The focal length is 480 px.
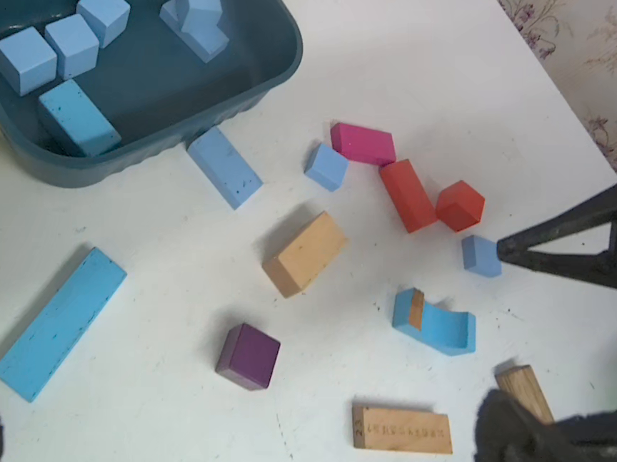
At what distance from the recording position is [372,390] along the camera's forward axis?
39.6 cm

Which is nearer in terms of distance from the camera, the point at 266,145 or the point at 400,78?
the point at 266,145

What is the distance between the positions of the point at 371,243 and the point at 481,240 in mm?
114

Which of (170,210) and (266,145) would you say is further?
(266,145)

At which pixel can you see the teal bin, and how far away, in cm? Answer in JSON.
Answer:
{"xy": [123, 157], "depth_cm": 28.2}

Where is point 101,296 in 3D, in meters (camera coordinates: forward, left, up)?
(0.302, 0.133, -0.039)

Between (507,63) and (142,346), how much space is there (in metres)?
0.557

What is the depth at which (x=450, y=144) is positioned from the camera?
532 millimetres

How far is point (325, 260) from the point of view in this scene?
0.375 meters

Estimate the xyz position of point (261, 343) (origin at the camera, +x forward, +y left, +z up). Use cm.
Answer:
(33.2, 3.3, -6.7)

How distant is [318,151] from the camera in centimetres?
42.5

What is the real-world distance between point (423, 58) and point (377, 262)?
256 millimetres

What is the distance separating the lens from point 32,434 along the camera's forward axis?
0.278m

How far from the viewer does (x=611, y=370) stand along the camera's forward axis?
20.97 inches

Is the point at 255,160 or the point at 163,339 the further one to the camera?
the point at 255,160

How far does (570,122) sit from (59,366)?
64.0 cm

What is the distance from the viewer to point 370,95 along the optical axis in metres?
0.499

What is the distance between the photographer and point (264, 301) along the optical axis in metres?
0.373
